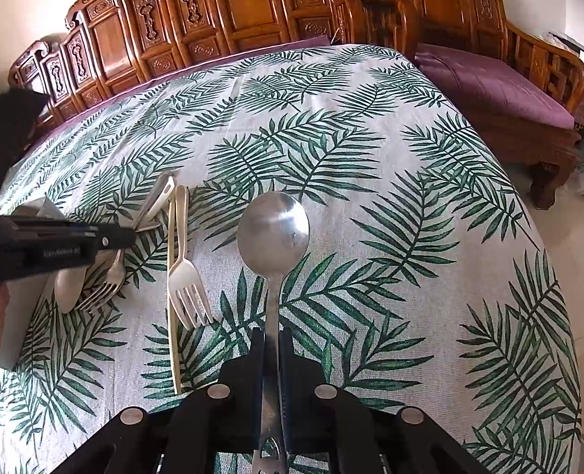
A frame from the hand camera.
> Which sits in front relative to the camera, the point at (58, 353) or the point at (182, 79)?
The point at (58, 353)
> how about the point at (164, 157), is it farther than 50 centimeters from the camera
True or false?
False
> Let me know whether the point at (61, 313) is farther from the camera than 13 centimeters. True or false?
True
> i need the depth for the point at (193, 148)
Report lengths in cm.
30.7 centimeters
> Depth of the point at (132, 59) from the viewer, in cm?
99.7 centimeters
